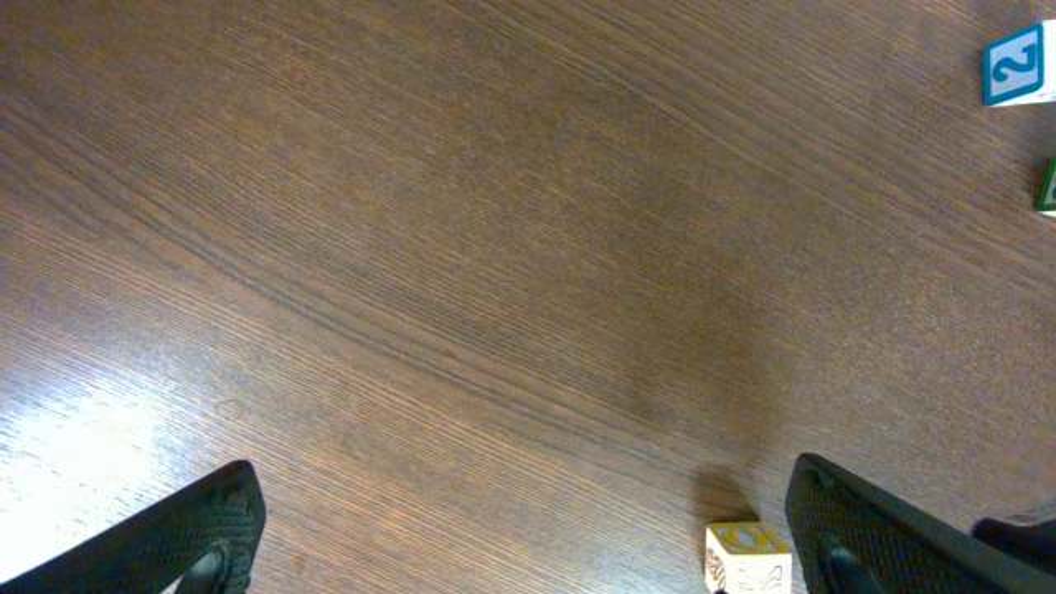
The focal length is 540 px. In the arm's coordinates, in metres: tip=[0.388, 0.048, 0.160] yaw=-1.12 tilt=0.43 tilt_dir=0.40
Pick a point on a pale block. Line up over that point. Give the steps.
Pale block: pixel (746, 551)
Going straight down, the gripper lands at: (519, 357)
Error right in the image ~ 0.105 m
Error up in the image ~ -0.085 m
Image right, in the arm's axes = (cos(yaw), sin(yaw)) = (cos(-1.12), sin(-1.12)) = (0.436, -0.900)
Image up, in the arm's axes = (-sin(yaw), cos(yaw)) = (0.900, 0.436)
Move = error right * image right + error up * image up = 0.105 * (0.436, -0.900) + (-0.085) * (0.900, 0.436) = (-0.031, -0.132) m
New position = tip + move = (0.388, 0.048) + (-0.031, -0.132) = (0.357, -0.084) m
Distance to move = sqrt((-0.031)**2 + (-0.132)**2) = 0.136 m
Lined up already (within 0.02 m)? 0.136 >= 0.02, so no
